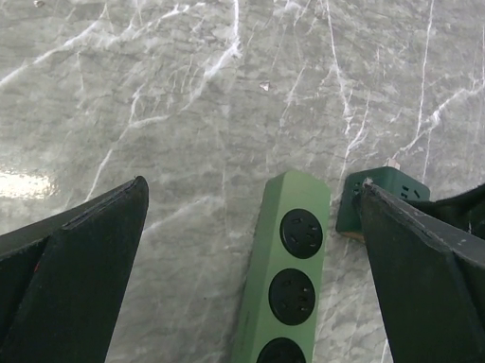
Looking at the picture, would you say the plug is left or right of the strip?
Right
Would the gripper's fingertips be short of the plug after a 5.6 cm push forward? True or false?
True
